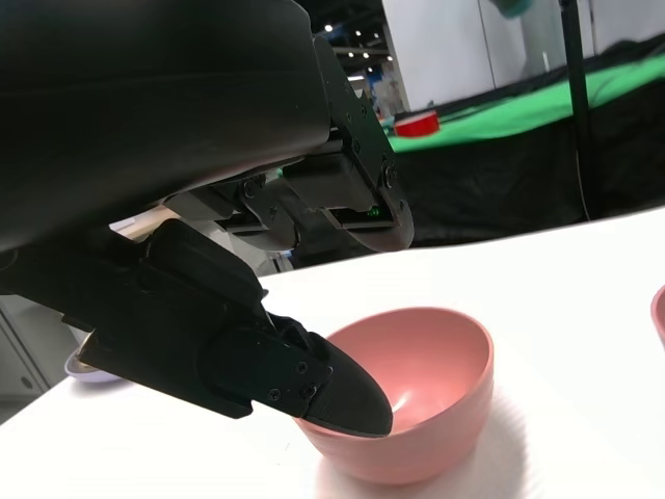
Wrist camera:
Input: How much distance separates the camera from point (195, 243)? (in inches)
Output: 3.4 in
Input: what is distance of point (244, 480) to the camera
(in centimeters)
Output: 25.4 cm
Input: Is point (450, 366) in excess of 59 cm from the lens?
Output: no
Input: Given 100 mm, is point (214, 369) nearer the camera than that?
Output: yes
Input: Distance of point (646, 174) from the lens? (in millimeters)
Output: 698 mm
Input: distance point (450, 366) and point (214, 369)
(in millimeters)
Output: 196 mm
